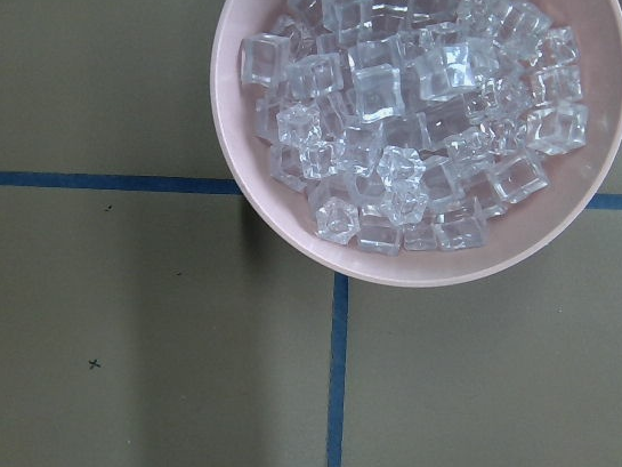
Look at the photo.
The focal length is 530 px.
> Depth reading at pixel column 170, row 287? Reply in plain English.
The distance between the lens and pixel column 170, row 287 is 359 millimetres.
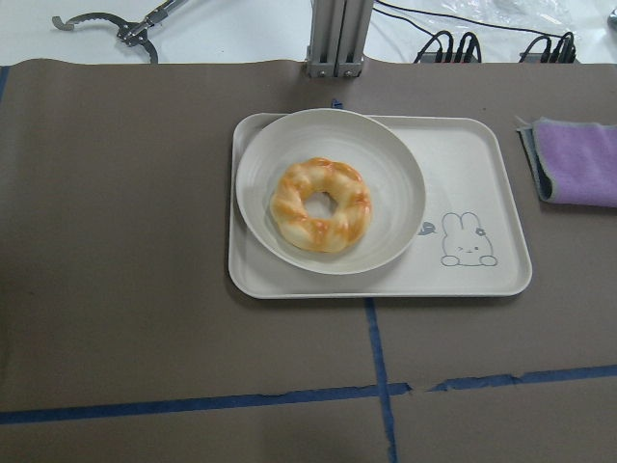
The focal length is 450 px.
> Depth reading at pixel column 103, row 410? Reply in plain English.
The distance between the lens and pixel column 103, row 410 is 385 millimetres.
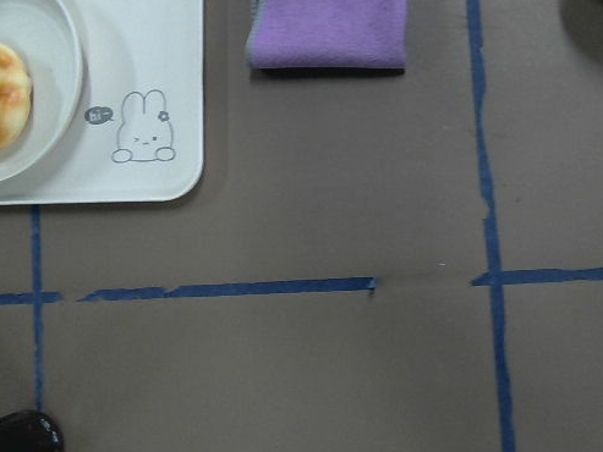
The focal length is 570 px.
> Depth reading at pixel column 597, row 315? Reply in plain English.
The distance between the lens and pixel column 597, row 315 is 401 millimetres.
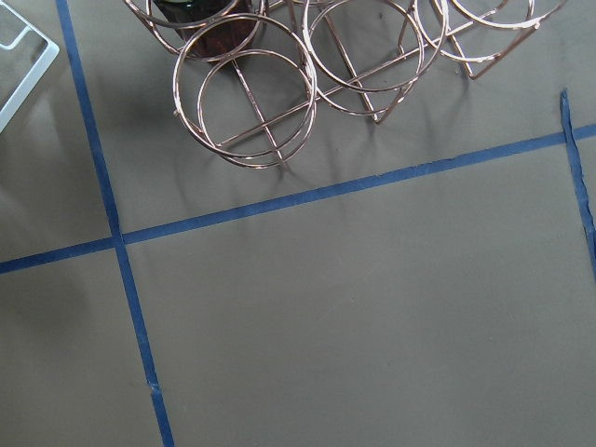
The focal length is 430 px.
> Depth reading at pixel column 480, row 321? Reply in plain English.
The distance between the lens and pixel column 480, row 321 is 375 millimetres.
